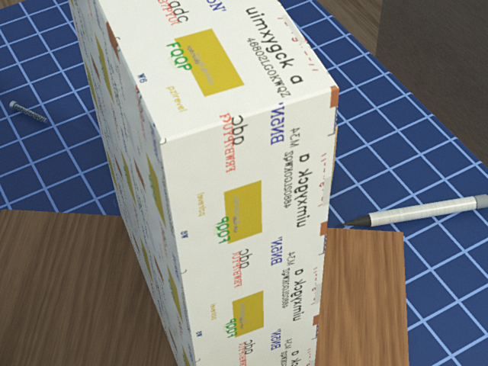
Say which is nearer to the lens: the pen at (421, 211) or the spot at (370, 64). -> pen at (421, 211)
What's farther from the viewpoint: the bolt at (27, 111) or the spot at (192, 92)? -> bolt at (27, 111)
How far does the bolt at (27, 111) sit from the pen at (421, 211)? [centimetres] Round it. -> 29
What's the distance to the spot at (304, 24) from the camera position? [centimetres] Round it. -> 63
